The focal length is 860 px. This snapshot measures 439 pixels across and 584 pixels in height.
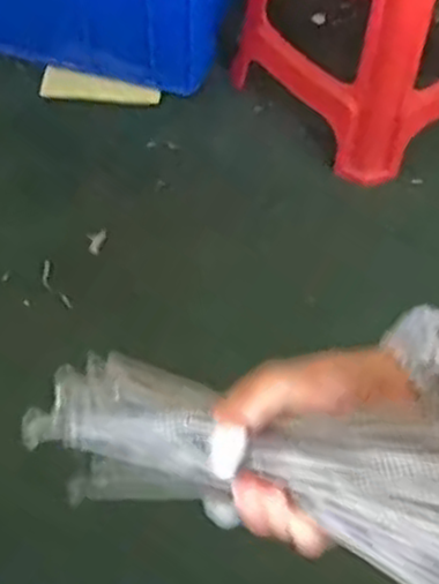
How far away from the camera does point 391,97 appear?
126.8 cm

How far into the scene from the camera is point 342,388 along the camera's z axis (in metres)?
0.39

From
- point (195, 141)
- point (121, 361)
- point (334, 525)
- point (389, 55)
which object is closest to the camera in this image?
point (334, 525)

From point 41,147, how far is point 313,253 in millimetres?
491

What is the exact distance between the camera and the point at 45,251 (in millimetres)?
1272

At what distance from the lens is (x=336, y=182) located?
4.213 ft

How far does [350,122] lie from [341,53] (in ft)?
1.02

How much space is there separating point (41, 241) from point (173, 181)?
21.7 centimetres

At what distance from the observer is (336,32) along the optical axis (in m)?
1.54

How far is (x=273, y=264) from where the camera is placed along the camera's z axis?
4.038ft

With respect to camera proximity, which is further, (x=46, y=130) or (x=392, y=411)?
(x=46, y=130)

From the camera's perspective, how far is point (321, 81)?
1269mm

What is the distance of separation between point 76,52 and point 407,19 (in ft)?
1.83

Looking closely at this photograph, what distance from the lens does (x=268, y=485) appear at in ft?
1.24

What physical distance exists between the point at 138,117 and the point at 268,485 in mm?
1128

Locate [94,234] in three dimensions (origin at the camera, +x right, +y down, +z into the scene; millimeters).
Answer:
(-184, -83, 1278)

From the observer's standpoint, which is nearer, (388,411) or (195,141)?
(388,411)

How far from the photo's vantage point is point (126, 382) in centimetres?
45.8

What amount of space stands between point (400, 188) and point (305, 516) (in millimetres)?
1007

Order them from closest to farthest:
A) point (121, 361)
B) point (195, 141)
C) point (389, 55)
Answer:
1. point (121, 361)
2. point (389, 55)
3. point (195, 141)

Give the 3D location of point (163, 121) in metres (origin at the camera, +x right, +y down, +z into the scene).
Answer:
(-0.090, -0.275, 1.418)

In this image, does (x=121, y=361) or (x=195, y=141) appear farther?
(x=195, y=141)

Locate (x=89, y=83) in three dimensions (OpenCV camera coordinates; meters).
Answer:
(-0.218, -0.349, 1.472)
